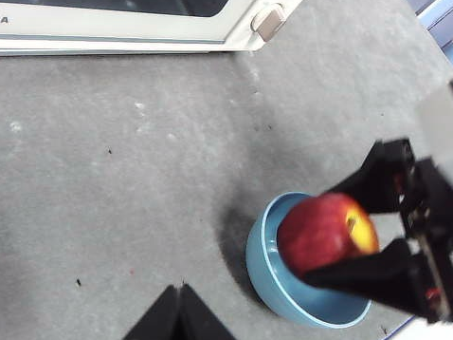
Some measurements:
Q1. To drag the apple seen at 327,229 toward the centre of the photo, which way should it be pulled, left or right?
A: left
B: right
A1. A: left

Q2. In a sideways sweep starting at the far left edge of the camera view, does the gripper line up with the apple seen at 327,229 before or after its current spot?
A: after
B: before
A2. A: after

